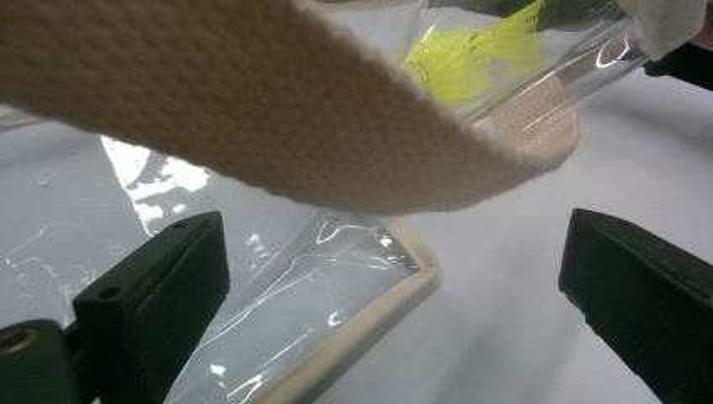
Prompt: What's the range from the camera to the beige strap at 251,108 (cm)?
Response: 4.2

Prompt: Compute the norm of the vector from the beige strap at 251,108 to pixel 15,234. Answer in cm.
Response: 19.4

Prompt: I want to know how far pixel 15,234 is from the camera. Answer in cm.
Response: 16.8

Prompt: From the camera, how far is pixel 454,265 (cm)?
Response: 19.3

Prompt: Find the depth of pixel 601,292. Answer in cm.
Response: 7.8

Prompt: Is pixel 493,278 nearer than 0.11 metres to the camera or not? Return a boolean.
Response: false

